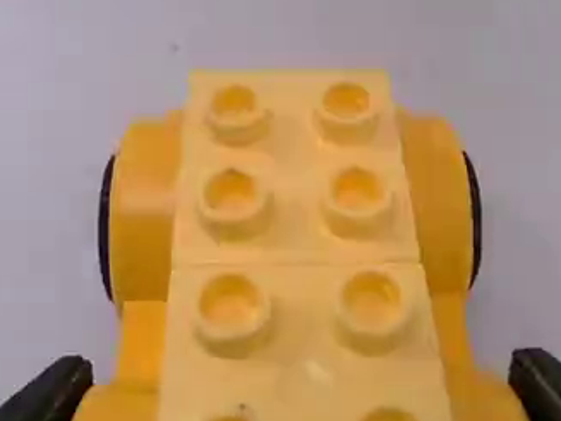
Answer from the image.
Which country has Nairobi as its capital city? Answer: Kenya
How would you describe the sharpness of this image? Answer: Somewhat soft and blurry
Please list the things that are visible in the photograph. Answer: Studded yellow toy, dark-edged orange side parts, dark objects in the lower corners, greyish surface
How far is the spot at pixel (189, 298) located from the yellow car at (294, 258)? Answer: Best guess: 0.5 inches.
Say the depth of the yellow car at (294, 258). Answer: Approximately 3.3 inches.
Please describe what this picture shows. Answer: The picture shows a close view of a yellow and orange toy with round studs on top and rounded orange parts at its sides, resting on a plain greyish surface.
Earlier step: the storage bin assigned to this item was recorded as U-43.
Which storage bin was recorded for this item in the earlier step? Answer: The recorded storage bin was U-43.
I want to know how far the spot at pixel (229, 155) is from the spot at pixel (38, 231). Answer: About 2.4 inches, straight-line.
